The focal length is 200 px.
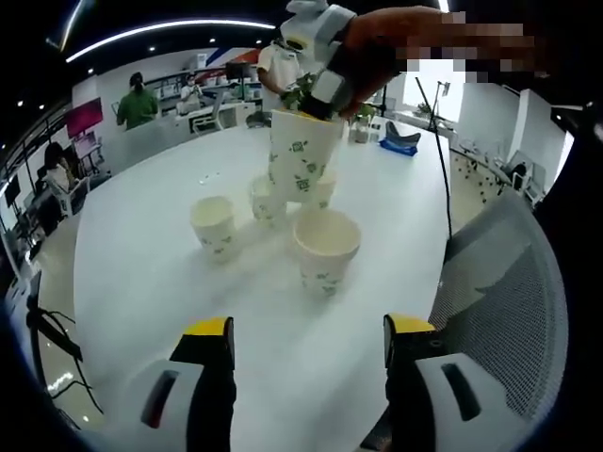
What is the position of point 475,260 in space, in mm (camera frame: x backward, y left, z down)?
(-287, -332, 65)

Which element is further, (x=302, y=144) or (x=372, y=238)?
(x=372, y=238)

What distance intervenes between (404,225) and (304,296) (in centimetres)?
25.2

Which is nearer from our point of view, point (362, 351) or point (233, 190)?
point (362, 351)

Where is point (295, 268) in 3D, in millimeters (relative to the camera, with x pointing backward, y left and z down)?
(-286, 17, 60)

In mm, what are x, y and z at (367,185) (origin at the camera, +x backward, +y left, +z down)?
(-496, -157, -111)

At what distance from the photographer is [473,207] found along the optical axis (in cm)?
188.5

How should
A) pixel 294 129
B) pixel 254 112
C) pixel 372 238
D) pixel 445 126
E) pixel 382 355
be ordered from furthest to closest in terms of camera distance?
pixel 445 126, pixel 254 112, pixel 372 238, pixel 382 355, pixel 294 129

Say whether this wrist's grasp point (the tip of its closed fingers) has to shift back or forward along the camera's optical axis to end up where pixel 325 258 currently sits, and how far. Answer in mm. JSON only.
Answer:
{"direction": "forward", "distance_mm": 79}

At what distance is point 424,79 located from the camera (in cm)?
286.9

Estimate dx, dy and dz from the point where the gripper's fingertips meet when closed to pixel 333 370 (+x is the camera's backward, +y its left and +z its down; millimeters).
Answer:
(-53, -31, 106)

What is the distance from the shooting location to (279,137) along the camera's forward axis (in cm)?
16.8

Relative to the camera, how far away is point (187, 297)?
0.235 meters

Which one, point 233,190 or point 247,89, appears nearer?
point 233,190

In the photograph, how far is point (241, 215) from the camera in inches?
14.98

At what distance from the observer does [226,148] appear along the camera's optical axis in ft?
2.389

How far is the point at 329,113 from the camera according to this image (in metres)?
0.187

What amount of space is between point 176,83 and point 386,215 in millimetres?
4266

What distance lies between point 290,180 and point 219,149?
0.696 metres

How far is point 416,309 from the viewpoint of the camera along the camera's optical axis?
232mm

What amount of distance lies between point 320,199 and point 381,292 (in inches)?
7.68

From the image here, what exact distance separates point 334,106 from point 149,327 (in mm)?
365

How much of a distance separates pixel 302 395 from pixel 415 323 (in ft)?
0.509

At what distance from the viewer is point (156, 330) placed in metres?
0.186

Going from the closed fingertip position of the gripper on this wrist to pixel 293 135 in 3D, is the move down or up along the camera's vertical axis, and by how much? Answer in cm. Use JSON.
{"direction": "up", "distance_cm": 13.1}

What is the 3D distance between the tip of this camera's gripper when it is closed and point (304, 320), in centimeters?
11.9

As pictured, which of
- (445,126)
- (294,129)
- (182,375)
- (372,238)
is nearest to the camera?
(182,375)
